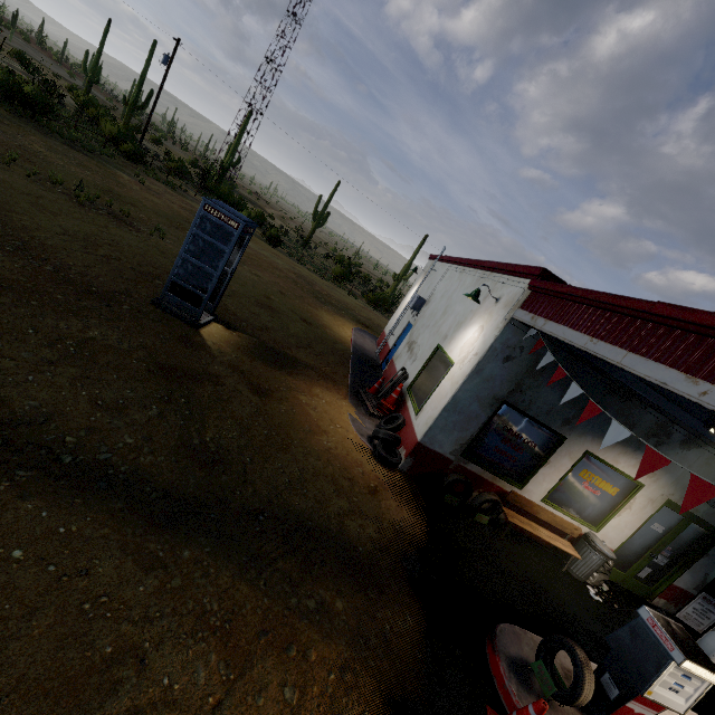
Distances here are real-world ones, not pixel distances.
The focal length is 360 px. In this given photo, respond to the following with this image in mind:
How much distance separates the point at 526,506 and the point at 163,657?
7.57 metres

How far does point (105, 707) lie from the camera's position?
2510 mm

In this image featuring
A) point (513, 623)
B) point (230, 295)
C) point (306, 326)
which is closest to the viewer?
point (513, 623)

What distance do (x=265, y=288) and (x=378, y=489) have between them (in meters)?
11.1

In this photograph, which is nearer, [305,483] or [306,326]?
[305,483]

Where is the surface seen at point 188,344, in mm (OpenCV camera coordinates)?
(-3564, -271, 7527)

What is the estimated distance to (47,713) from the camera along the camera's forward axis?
2359mm

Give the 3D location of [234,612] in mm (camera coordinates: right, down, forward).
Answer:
(-1209, 2501, 3502)

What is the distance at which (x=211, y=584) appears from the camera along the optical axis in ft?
11.8

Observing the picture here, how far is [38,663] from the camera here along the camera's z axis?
2.53 meters

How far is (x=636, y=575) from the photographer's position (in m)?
9.05

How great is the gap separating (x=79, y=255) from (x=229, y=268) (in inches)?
130

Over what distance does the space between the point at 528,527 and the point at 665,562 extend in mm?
4272

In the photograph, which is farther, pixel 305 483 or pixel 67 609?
pixel 305 483

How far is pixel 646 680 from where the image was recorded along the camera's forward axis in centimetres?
417

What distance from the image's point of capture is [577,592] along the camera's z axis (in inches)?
298

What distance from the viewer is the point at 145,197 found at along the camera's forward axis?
18.1 metres

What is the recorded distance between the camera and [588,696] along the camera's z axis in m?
4.19

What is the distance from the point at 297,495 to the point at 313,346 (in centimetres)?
712

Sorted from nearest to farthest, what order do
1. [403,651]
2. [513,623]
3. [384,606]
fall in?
[403,651] < [384,606] < [513,623]

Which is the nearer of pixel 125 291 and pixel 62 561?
pixel 62 561

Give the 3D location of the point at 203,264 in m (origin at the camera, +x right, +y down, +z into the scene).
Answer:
(-3.43, -2.08, 7.98)

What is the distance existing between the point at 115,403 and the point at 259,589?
124 inches
